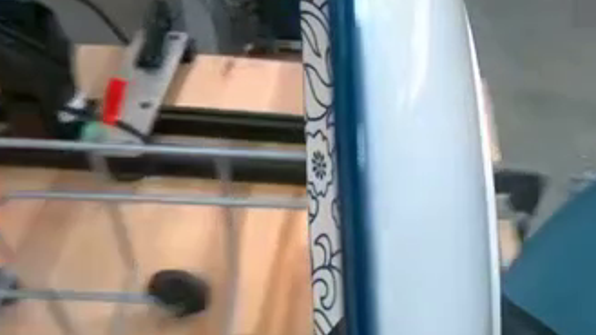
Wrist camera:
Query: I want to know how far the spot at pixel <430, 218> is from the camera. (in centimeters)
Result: 6.0 cm
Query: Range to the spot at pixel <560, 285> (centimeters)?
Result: 28.3 cm
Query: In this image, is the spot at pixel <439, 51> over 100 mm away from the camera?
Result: Nope
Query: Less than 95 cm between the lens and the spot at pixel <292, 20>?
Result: Nope
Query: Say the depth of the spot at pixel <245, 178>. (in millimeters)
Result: 536 mm
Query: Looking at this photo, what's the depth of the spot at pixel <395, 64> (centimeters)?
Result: 6.2 cm
